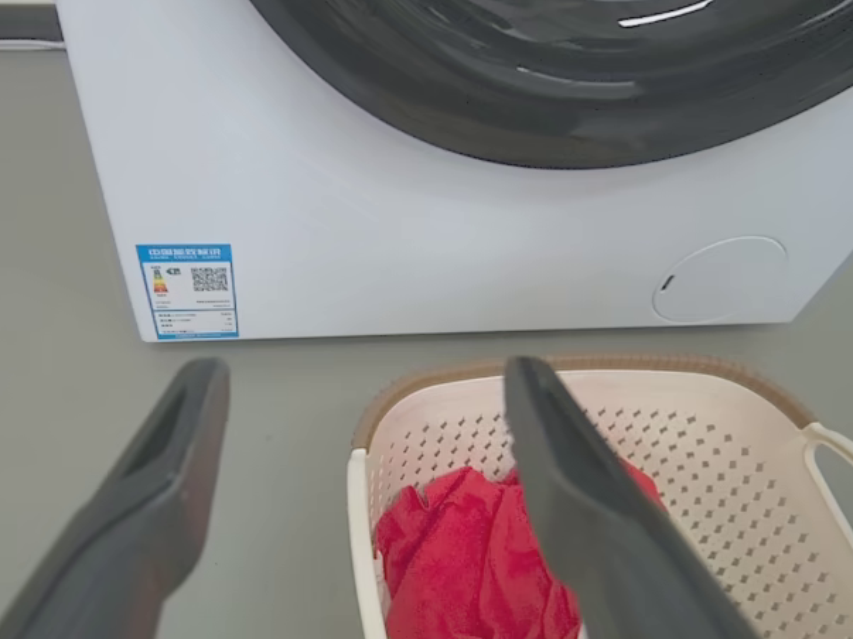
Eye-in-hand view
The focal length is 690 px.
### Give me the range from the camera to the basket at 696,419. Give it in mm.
455mm

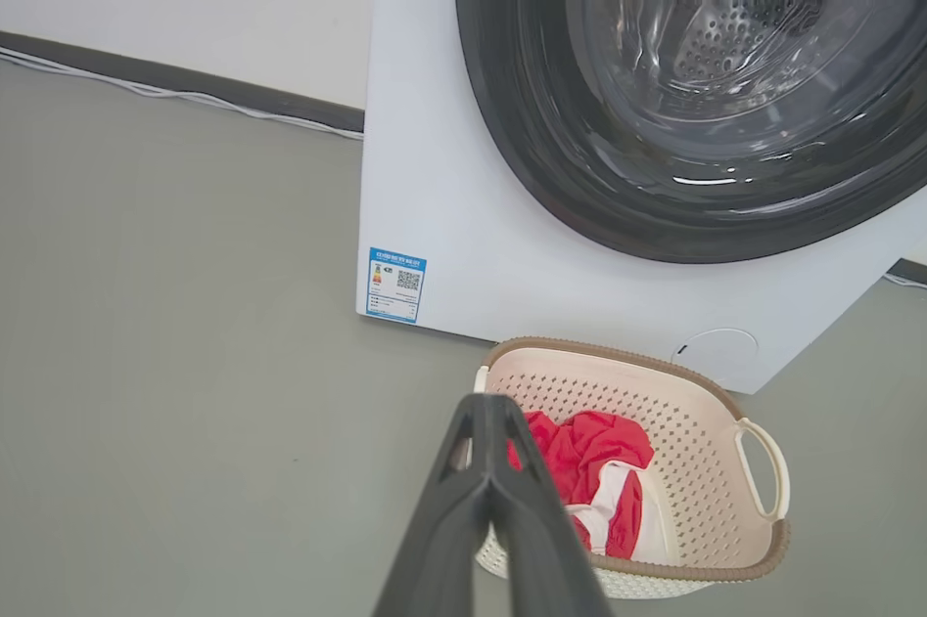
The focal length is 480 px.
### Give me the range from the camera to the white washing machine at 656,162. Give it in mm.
450mm

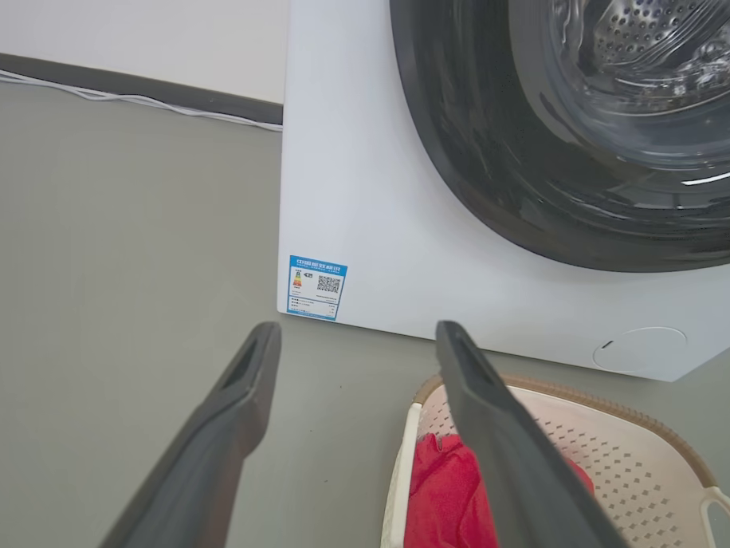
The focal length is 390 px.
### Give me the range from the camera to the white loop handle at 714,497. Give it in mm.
325mm

